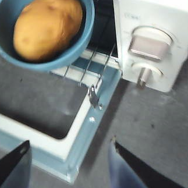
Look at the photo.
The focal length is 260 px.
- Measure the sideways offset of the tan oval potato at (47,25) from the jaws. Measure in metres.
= left by 0.024
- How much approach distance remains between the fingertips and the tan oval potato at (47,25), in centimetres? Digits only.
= 16.6
